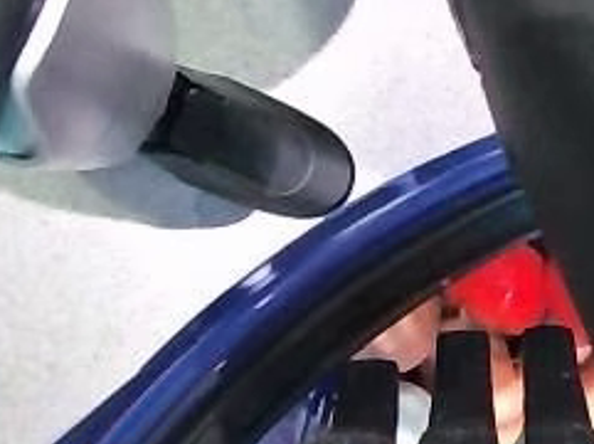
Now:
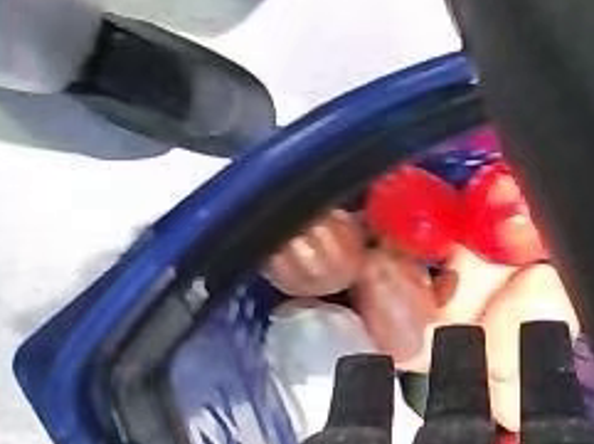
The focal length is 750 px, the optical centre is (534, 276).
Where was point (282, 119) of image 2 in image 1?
[357, 187]
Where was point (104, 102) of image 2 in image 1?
[177, 161]
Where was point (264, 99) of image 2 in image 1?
[344, 159]
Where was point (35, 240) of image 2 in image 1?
[98, 305]
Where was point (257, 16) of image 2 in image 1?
[338, 71]
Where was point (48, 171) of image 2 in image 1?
[115, 232]
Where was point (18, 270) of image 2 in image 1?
[79, 336]
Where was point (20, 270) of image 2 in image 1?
[81, 336]
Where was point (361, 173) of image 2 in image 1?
[457, 264]
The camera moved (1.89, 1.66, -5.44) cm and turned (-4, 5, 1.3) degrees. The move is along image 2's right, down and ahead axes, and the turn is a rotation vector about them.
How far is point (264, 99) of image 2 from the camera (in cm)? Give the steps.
Match in image 1: (344, 159)
Lens distortion: small
With the camera's turn undone = (344, 159) rotated by (4, -5, -1.3) degrees = (266, 106)
Shift in y = 106 - 99 = 7 px, too small to triangulate
Depth ≈ 51.2 cm
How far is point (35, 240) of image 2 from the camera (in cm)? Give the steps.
Match in image 1: (98, 305)
Lens distortion: small
With the camera's turn undone = (98, 305) rotated by (4, -5, -1.3) degrees = (6, 264)
Shift in x = 6 - 35 = -29 px
Pixels from centre = 6 - 534 = -528 px
Depth = (focal length · move right - pixels from centre · move ahead) / shift = (750 · 1.89 - (-528) · (-5.44)) / (-29) = (1417.5 - 2872.32) / (-29) = -1454.82 / (-29) = 50.2 cm
